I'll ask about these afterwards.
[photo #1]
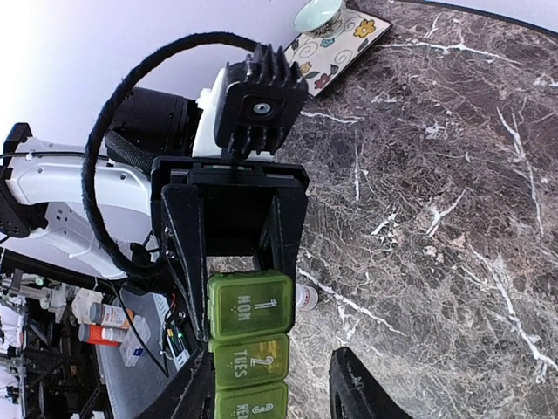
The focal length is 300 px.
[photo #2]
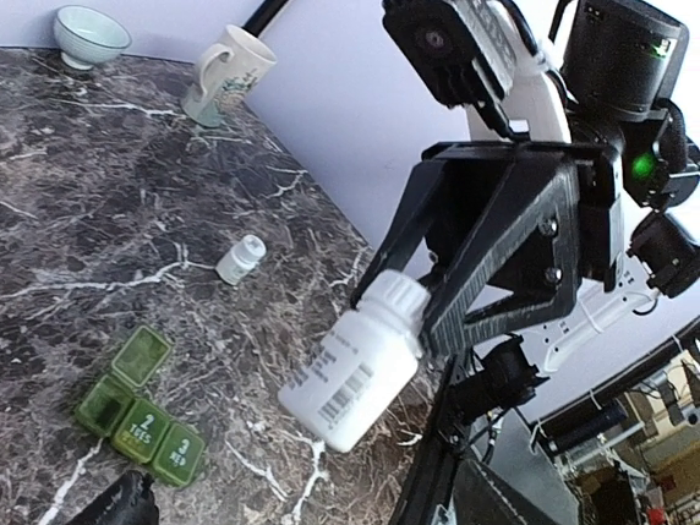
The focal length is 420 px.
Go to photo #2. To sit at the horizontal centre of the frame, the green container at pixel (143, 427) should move right.
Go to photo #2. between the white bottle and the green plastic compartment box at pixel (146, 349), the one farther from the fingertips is the green plastic compartment box.
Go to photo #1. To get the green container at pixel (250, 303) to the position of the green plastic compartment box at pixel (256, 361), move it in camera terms 0.2 centimeters right, 3.1 centimeters down and 0.1 centimeters forward.
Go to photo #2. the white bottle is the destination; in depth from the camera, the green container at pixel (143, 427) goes closer
